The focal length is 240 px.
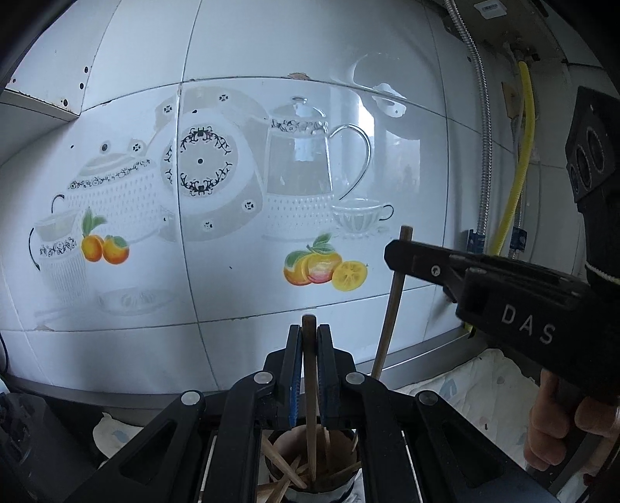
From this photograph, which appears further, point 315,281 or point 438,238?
point 438,238

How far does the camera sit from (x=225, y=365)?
0.849 feet

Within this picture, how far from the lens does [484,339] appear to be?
411 millimetres

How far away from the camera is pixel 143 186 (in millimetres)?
171

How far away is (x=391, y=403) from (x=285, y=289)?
0.639ft

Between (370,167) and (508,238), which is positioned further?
(508,238)

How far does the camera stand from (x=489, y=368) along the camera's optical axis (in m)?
0.369

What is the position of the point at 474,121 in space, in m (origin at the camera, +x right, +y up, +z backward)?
(0.264, 0.238, -0.259)

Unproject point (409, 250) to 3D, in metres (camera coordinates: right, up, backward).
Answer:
(0.054, 0.010, -0.123)

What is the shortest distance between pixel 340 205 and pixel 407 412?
210 millimetres

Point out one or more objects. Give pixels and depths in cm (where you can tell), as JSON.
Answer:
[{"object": "glossy white tiled wall", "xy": [271, 70], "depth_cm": 17.0}, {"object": "metal flexible pipe", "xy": [485, 147], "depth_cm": 22.7}, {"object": "wooden chopstick", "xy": [309, 391]}, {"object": "pale patterned cloth", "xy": [477, 391], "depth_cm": 33.3}, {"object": "yellow hose", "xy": [521, 174]}, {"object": "dark round holder", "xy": [290, 443], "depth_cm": 22.7}]

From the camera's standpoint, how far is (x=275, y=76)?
0.174m

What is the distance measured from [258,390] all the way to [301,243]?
0.594 ft

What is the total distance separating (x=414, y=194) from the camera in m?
0.264

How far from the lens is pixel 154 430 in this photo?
47 millimetres

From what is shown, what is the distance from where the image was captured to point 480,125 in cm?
26.5

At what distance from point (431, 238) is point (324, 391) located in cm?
28.6

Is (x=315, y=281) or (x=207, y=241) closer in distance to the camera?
(x=207, y=241)
